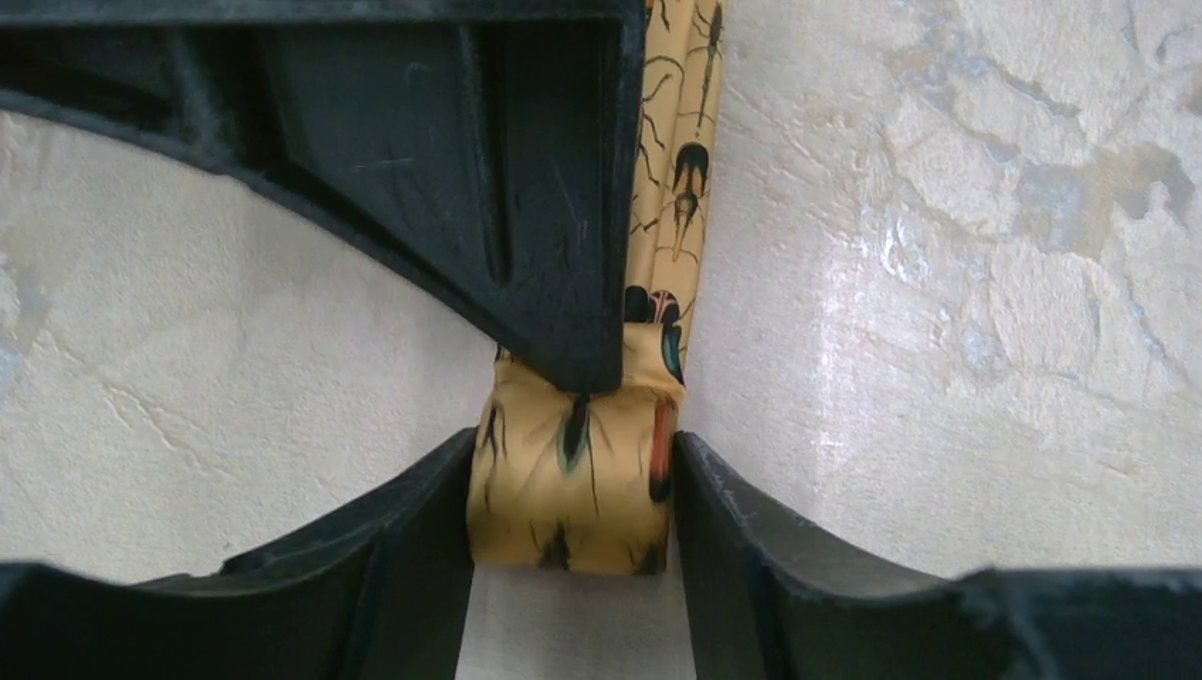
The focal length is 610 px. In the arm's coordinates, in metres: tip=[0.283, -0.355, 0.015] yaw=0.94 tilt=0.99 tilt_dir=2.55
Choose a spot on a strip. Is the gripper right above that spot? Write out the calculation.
Strip: at (569, 495)
Spot straight below the gripper: (578, 443)
Gap right in the image ≈ 0.001 m
Gap up in the image ≈ -0.009 m
Image right, in the arm's axes = (cos(yaw), sin(yaw)) = (cos(0.94), sin(0.94)) = (0.590, 0.808)
Image up, in the arm's axes = (-sin(yaw), cos(yaw)) = (-0.808, 0.590)
Move = gap right × image right + gap up × image up = 0.001 × (0.590, 0.808) + (-0.009) × (-0.808, 0.590) = (0.008, -0.005) m
New position = tip + move = (0.283, -0.355) + (0.008, -0.005) = (0.291, -0.360) m
Length of the move = √(0.008² + (-0.005)²) = 0.009 m
Lined up (within 0.02 m)? 0.009 < 0.02, so yes
